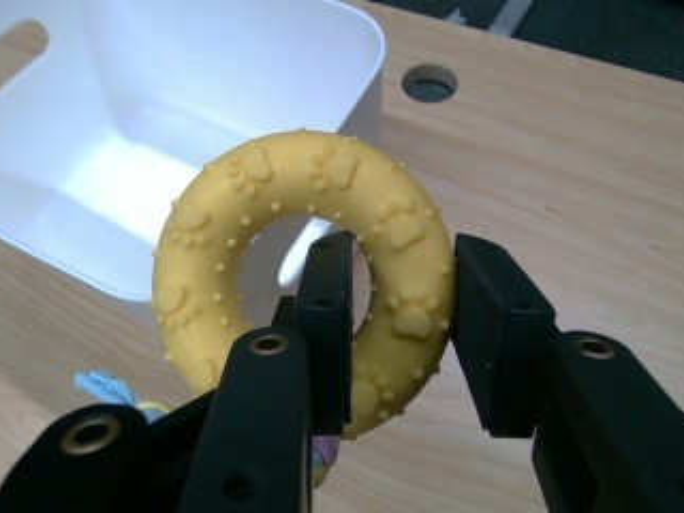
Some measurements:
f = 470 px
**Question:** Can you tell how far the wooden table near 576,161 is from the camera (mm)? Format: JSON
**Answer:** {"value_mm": 358}

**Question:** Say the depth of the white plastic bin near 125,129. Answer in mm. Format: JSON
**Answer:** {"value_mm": 396}

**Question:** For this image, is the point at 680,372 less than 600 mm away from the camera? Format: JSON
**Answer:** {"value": true}

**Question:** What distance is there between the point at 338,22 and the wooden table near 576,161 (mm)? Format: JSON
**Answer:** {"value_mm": 224}

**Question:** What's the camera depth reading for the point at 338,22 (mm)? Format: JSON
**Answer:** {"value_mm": 244}

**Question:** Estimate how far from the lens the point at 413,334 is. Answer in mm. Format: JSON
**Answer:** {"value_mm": 91}

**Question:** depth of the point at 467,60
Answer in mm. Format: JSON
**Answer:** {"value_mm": 419}

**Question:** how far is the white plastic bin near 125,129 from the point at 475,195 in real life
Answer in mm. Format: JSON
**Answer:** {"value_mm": 293}

